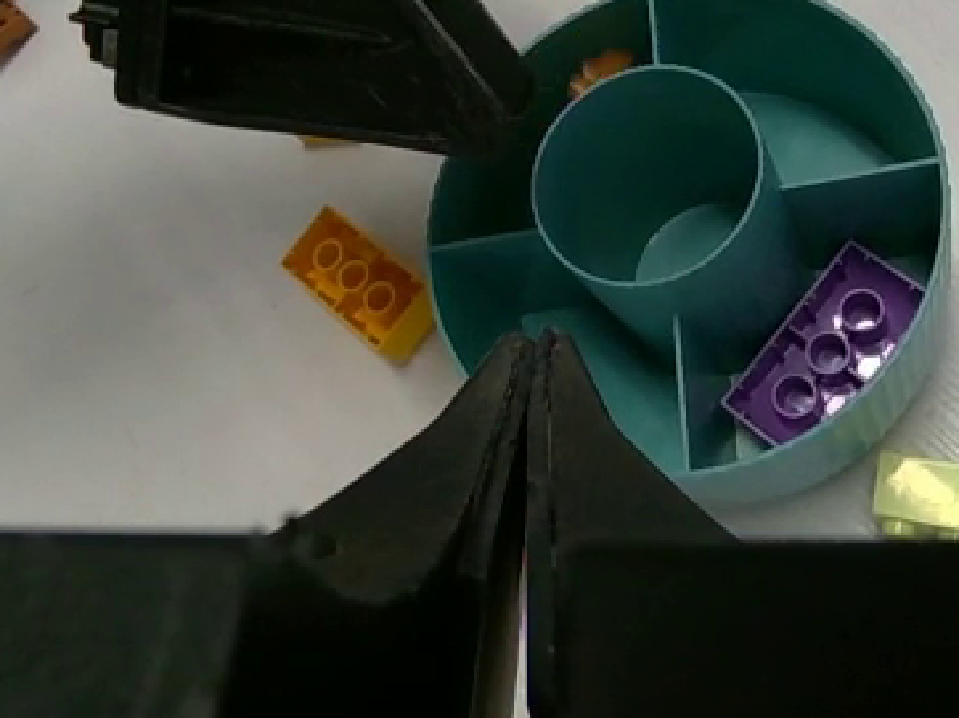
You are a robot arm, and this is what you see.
If my eyes are on the purple lego near x=841, y=332 and I'm where the camera is, should I glance right or left to spot the orange lego near x=335, y=260?
Left.
If the orange lego near x=335, y=260 had been mistakenly moved to exactly where the purple lego near x=841, y=332 is, which way would it need to go back in the image, left or right?
Left.
Pulling the teal bowl near x=660, y=215 toward the side edge of the photo it's farthest from: left or right?
Left.
